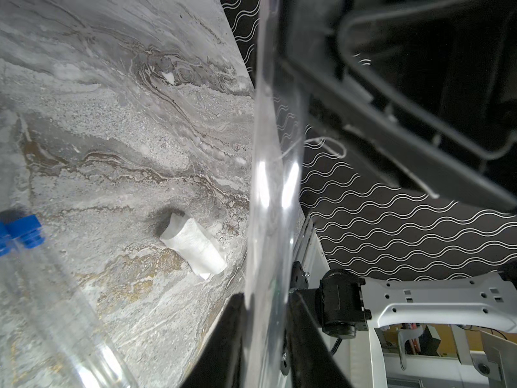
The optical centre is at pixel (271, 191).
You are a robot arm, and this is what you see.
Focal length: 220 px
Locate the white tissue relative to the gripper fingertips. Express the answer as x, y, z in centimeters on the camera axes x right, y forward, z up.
(-9.6, 15.9, -0.7)
